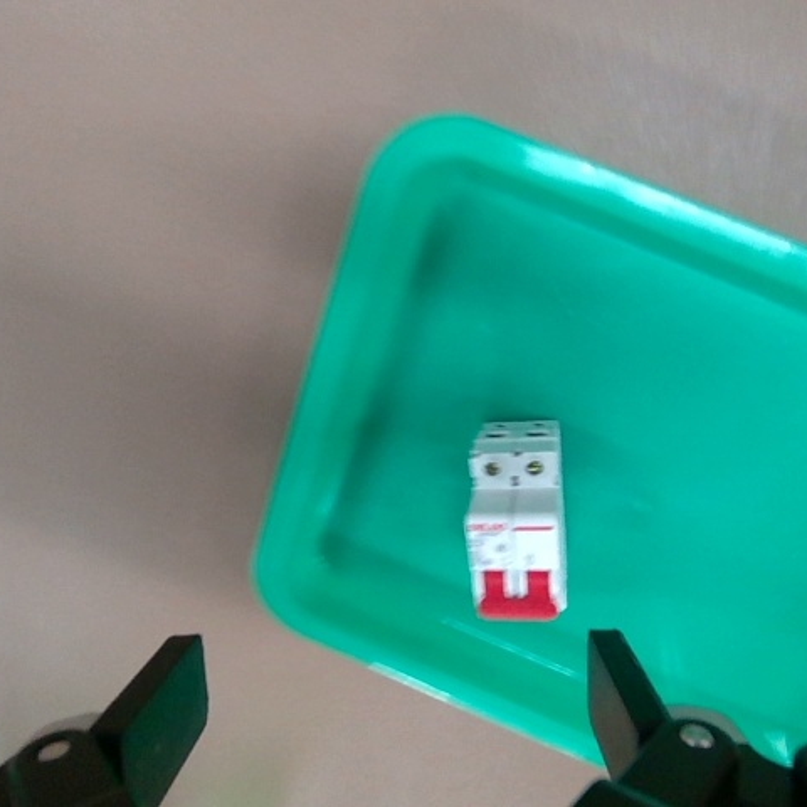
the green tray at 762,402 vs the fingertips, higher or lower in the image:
higher
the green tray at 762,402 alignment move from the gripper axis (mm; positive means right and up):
(+152, +47)
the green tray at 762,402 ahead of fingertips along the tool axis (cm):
12
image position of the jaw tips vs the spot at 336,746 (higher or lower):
higher
